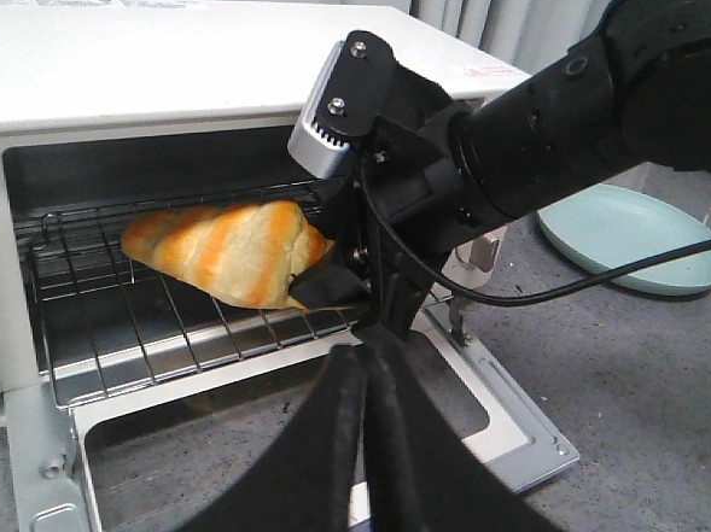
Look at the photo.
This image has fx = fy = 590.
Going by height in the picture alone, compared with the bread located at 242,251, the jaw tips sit lower.
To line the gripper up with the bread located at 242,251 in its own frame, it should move 0.068m to the left and 0.063m down.
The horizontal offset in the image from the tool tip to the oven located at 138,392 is 0.127m to the left.
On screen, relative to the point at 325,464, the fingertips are higher.
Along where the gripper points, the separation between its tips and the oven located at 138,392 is 0.189m.
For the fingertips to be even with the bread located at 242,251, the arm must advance 0.212m.
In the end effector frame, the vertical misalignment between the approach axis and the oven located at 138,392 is 0.140m down.
